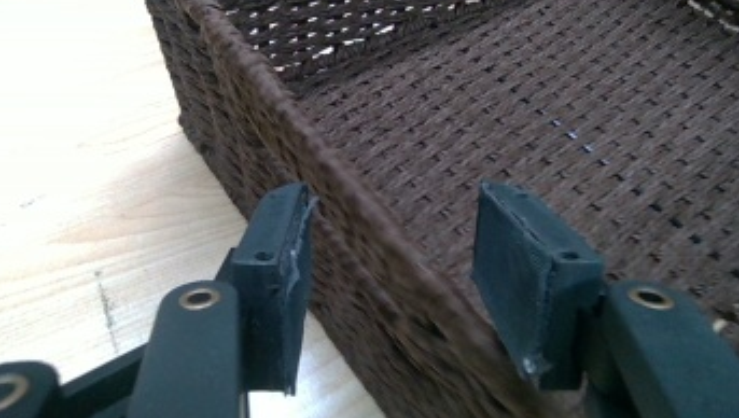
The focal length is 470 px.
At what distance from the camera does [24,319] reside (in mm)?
196

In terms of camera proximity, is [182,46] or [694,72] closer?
[182,46]

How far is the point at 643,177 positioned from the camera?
0.266 metres

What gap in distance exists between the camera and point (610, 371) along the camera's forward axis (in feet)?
0.231

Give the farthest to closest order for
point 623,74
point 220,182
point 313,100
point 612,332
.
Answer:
1. point 623,74
2. point 313,100
3. point 220,182
4. point 612,332

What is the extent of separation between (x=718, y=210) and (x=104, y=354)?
31.3 centimetres

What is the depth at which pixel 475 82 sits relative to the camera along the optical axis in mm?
292

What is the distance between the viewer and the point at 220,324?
0.063 metres

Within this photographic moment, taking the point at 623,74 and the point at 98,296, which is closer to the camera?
the point at 98,296

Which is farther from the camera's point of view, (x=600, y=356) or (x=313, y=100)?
(x=313, y=100)

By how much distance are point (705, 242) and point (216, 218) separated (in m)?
0.250

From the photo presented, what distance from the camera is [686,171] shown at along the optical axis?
0.892ft

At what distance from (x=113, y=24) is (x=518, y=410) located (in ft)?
1.093

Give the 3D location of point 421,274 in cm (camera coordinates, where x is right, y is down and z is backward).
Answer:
(1.0, 1.2, -8.9)

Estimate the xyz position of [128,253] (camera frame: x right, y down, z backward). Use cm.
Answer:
(-11.6, 2.1, -21.8)

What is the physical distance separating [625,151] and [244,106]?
0.745 ft

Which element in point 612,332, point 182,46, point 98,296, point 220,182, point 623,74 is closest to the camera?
point 612,332

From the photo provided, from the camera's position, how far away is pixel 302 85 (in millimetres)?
273

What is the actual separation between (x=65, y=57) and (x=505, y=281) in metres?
0.308

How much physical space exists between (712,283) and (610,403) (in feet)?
0.688

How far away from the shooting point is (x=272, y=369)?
7.6 cm

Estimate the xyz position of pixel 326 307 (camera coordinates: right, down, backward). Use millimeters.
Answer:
(-18, 40, -190)

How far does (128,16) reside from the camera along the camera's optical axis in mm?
305
